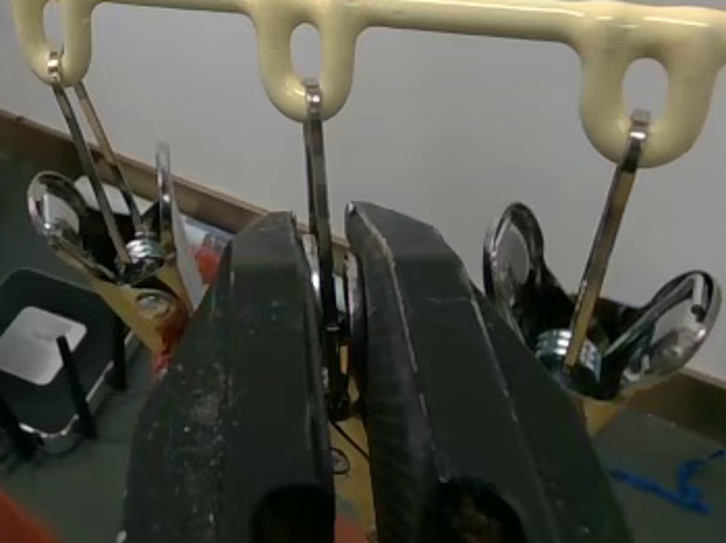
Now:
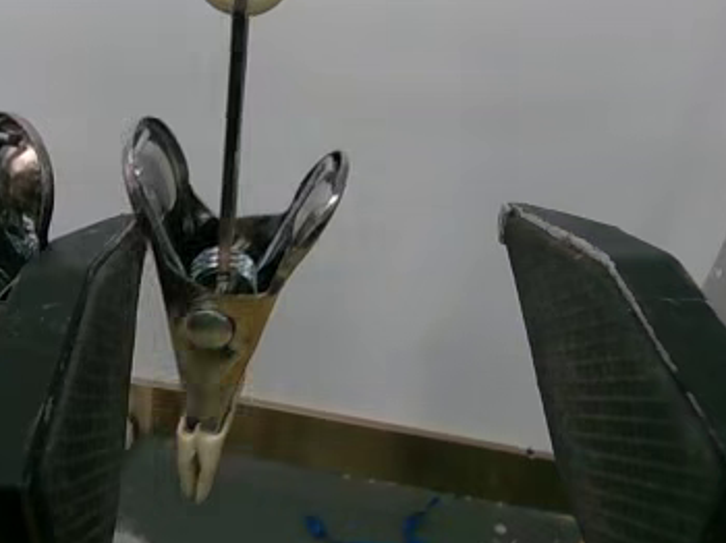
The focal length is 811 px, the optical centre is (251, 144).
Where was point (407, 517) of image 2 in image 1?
[685, 461]
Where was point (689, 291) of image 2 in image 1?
on the gripper
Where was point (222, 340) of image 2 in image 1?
moved
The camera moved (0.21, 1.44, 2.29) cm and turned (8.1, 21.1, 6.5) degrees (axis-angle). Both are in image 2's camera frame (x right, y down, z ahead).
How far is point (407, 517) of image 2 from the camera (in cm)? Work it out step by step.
In image 1: (685, 461)
Lens distortion: too large to triangulate
Estimated depth ~ 103.7 cm
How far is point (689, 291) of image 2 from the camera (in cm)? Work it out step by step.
In image 1: it moves with the camera, so can't triangulate
Estimated depth ~ 7.6 cm
